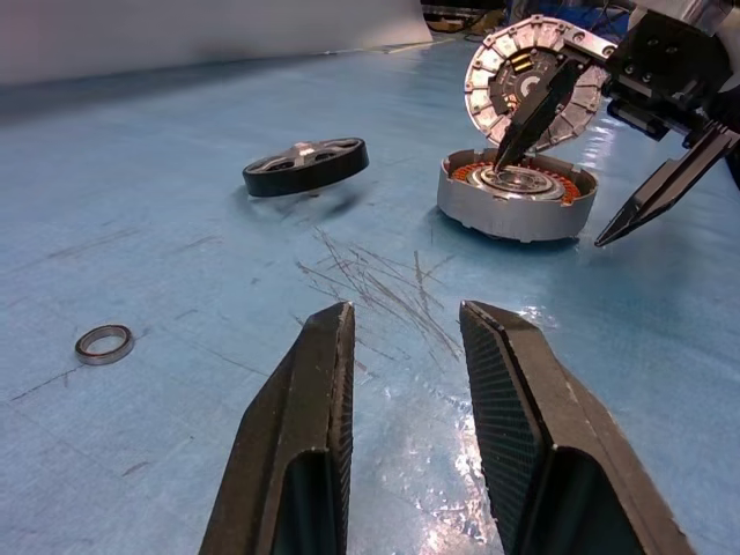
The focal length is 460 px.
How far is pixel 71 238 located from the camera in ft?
0.812

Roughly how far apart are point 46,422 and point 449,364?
0.143 meters

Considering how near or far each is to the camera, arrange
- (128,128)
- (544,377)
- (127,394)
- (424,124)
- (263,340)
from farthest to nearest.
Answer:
(424,124) > (128,128) > (263,340) > (127,394) > (544,377)

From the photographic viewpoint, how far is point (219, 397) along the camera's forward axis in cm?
16.2

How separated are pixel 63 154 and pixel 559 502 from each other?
43.2 centimetres

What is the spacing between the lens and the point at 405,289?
0.225m

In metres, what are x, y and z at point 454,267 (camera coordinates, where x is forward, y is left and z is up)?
(0.244, -0.044, 0.009)

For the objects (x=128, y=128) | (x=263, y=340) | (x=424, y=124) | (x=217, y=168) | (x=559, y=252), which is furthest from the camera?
(x=424, y=124)

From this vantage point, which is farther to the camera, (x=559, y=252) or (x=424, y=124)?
(x=424, y=124)

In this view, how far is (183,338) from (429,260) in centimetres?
13.1

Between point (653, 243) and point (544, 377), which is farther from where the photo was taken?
point (653, 243)

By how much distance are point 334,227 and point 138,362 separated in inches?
5.49

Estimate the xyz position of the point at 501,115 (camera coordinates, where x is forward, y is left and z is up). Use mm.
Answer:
(285, -81, 107)

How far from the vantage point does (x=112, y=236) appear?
25.3cm

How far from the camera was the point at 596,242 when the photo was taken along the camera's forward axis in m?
0.258

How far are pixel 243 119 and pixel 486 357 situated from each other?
18.11 inches

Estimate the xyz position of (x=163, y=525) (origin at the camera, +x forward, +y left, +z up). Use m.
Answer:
(0.123, 0.057, -0.066)

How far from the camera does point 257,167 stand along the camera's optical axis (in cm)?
29.8

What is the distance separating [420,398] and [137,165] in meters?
0.300

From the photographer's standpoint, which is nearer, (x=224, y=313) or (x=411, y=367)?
(x=411, y=367)

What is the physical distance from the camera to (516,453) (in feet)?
0.225

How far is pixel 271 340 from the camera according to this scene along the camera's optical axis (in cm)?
18.9

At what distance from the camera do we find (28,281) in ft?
0.697
